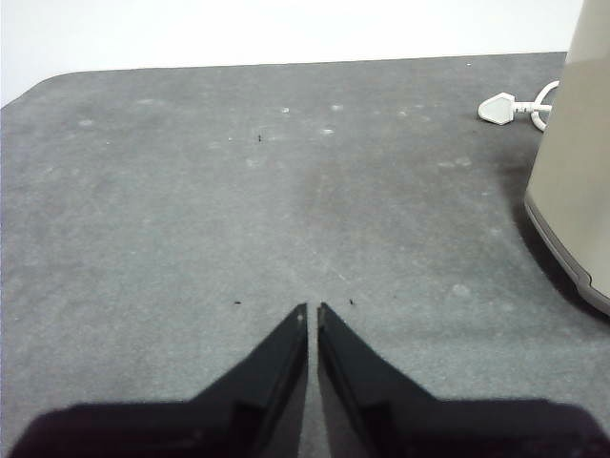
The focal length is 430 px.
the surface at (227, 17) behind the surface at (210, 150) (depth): 20.8 centimeters
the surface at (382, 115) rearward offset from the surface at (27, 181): 10.3 centimeters
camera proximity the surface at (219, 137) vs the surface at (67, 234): The surface at (67, 234)
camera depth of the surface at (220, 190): 39.4 centimeters
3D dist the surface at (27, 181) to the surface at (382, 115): 38.5 centimeters
